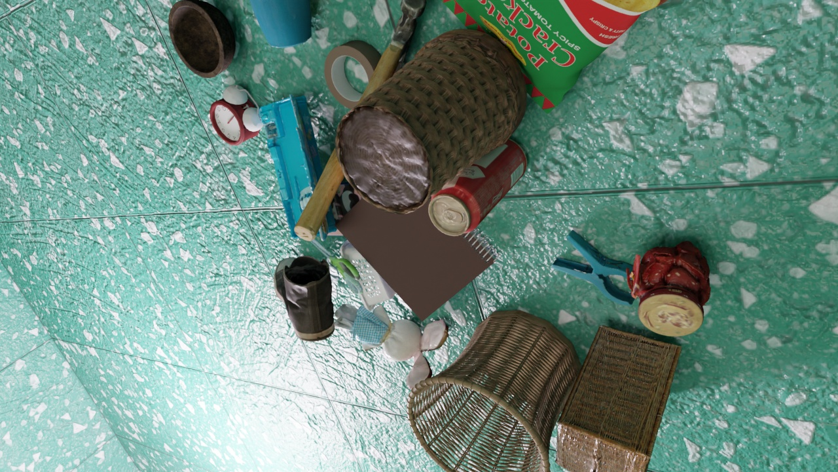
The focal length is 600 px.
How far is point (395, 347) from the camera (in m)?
1.03
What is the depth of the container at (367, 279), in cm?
102.9
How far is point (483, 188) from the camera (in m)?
0.73
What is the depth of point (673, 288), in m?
0.68
